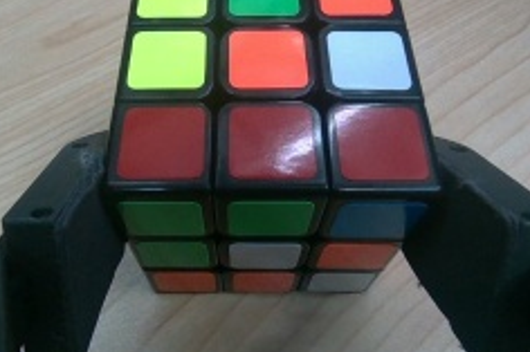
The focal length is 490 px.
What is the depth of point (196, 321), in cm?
12.2
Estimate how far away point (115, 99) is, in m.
0.08
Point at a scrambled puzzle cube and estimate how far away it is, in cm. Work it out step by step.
Location: (272, 184)
Opposite edges: (111, 130), (430, 130)
Size in pixels = 430 − 111 = 319 px
True size ≈ 5.0 cm
Distance = focal length × true size ÷ size in pixels = 490 × 5.0 ÷ 319 = 7.7 cm
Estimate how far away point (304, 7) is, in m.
0.09
